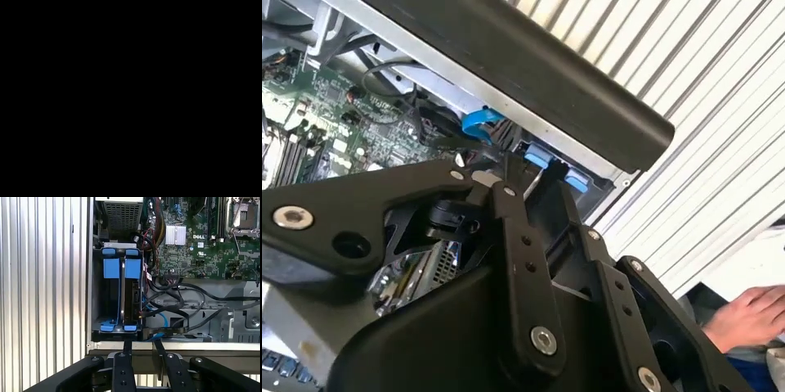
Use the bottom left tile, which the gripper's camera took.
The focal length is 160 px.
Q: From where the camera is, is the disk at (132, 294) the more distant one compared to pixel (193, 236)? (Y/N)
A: N
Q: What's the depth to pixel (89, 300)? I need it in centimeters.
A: 21.2
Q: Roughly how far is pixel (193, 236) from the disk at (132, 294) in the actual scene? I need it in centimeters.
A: 23.2
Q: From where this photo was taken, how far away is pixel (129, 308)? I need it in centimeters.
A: 23.1
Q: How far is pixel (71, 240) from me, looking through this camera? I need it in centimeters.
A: 37.1
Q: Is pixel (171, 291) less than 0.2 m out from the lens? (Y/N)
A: N
